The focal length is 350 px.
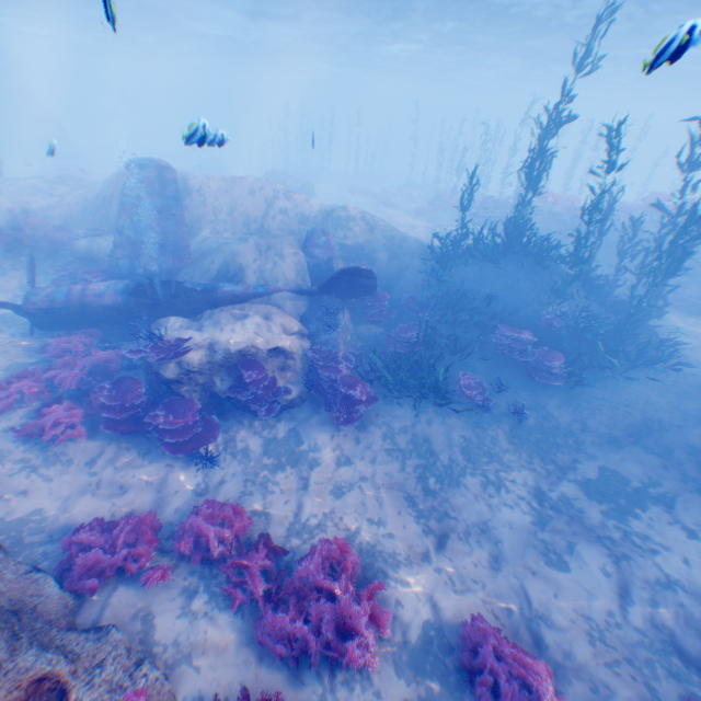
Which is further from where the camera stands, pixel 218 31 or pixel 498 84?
pixel 498 84

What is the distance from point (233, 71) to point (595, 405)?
3095 inches

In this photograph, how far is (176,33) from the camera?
121 ft

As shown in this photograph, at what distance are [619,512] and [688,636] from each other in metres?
2.13

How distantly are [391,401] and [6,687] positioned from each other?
27.5 ft

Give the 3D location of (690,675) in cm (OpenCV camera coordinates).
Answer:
(487, 465, 502)

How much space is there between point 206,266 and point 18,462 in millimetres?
7321

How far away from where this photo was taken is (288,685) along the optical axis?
4.77 metres

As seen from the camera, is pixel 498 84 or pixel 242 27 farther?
pixel 498 84

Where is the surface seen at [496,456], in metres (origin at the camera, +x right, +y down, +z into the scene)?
(3.65, 2.64, 8.75)

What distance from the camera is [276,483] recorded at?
27.5 feet

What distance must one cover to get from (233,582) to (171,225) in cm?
1211

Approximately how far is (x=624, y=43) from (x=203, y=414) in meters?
39.1

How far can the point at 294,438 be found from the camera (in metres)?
9.40

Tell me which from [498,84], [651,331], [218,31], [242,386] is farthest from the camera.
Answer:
[498,84]

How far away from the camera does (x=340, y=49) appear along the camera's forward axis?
37562 mm

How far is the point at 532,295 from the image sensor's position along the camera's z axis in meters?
11.8

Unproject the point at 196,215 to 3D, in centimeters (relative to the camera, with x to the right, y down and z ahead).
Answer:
(-677, -595, 1541)

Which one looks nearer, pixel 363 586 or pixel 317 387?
pixel 363 586

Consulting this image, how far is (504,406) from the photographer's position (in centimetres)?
984

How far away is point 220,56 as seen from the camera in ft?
158

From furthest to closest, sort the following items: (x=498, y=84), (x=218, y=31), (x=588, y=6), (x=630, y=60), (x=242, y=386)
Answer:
1. (x=498, y=84)
2. (x=218, y=31)
3. (x=630, y=60)
4. (x=588, y=6)
5. (x=242, y=386)

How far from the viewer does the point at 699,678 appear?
4969 millimetres
